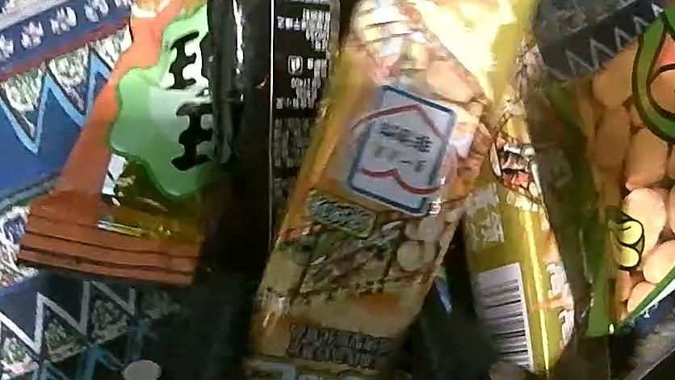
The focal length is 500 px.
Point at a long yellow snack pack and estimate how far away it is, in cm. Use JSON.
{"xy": [424, 71], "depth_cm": 10.0}
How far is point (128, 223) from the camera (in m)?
0.130
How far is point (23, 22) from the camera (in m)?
0.171
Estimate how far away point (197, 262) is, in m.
0.133
